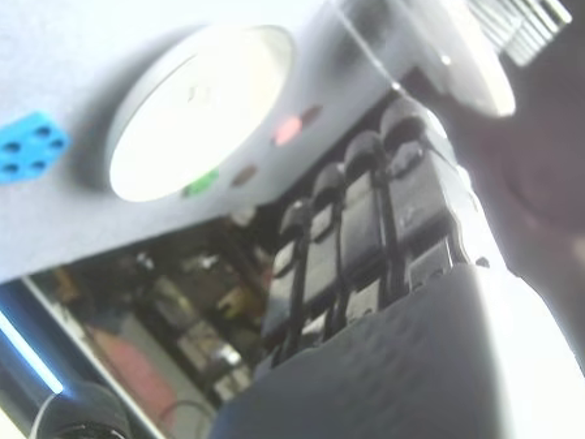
1. I need the depth offset of the surface at (x=571, y=274) relative to the surface at (x=219, y=100), please.
(A) 33.9 inches (B) 17.6 inches (C) 65.4 inches (D) 125.9 inches
(B) 17.6 inches
2. So how much further back is the surface at (x=558, y=104) than the surface at (x=81, y=177), then?
(A) 4.3 inches (B) 2.3 inches (C) 15.4 inches (D) 8.1 inches
(C) 15.4 inches
3. Determine whether the surface at (x=564, y=112) is positioned at a distance of less than 55 inches from the camera.
(A) No (B) Yes
(B) Yes
4. From the camera's point of view, which is nearer: the surface at (x=14, y=354) or the surface at (x=110, y=112)?
(A) the surface at (x=14, y=354) (B) the surface at (x=110, y=112)
(B) the surface at (x=110, y=112)
